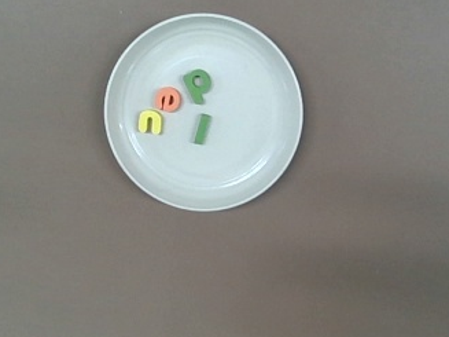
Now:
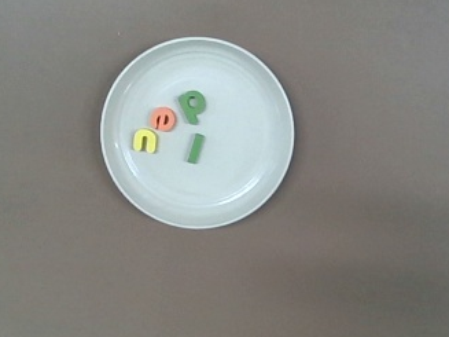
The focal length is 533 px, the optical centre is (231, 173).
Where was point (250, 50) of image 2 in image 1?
[256, 26]
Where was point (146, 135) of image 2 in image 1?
[151, 116]
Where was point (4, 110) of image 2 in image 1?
[7, 94]
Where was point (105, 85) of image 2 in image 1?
[108, 66]
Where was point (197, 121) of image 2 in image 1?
[202, 101]
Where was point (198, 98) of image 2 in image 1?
[203, 77]
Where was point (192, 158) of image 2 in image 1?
[199, 139]
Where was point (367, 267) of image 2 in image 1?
[380, 248]
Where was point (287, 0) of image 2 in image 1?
out of view
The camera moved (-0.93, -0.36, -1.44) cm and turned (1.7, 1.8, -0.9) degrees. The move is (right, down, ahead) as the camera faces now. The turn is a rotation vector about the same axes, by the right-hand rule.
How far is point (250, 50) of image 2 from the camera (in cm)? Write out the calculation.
Match in image 1: (256, 26)
Lens distortion: small
With the camera's turn undone = (256, 26) rotated by (-1.7, -1.8, 0.9) degrees = (241, 43)
Disparity in x = 241 − 250 = -9 px, too small to triangulate
Estimated depth ≈ 55.0 cm
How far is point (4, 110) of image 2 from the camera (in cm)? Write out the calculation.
Match in image 1: (7, 94)
Lens distortion: small
With the camera's turn undone = (7, 94) rotated by (-1.7, -1.8, 0.9) degrees = (-11, 105)
Disparity in x = -11 − 4 = -15 px
Pixels from centre = -11 − 231 = -242 px
Depth = (focal length × move right − pixels from centre × move ahead) ÷ disparity = (533 × (-0.93) − (-242) × (-1.44)) ÷ (-15) = (-495.69 − 348.48) ÷ (-15) = -844.17 ÷ (-15) = 56.3 cm
